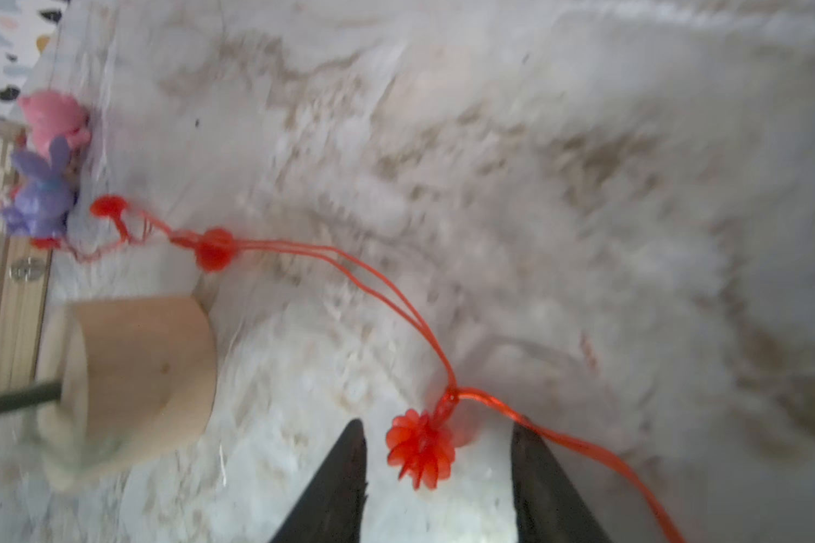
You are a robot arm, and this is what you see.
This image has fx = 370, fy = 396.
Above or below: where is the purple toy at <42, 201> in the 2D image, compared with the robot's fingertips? above
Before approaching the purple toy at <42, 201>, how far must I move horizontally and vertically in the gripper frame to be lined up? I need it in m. left: 0.318 m / down: 0.023 m
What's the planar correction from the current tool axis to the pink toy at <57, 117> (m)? left: 0.307 m / up: 0.033 m
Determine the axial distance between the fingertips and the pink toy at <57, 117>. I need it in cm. approximately 23.2 cm
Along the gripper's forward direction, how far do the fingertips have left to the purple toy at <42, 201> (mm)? approximately 204 mm
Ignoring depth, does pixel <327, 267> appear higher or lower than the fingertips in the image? higher
